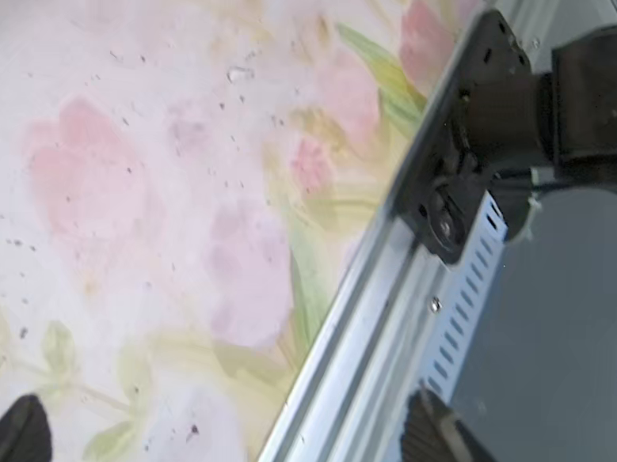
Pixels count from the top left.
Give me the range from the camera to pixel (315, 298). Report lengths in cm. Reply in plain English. The range from the camera to pixel (315, 298) is 34.1 cm.
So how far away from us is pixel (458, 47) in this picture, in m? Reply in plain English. Along the camera's viewing axis, pixel (458, 47) is 0.434 m out.
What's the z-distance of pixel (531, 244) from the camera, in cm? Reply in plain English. The distance from the camera to pixel (531, 244) is 49.9 cm.
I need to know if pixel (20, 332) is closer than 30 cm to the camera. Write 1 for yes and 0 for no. 1
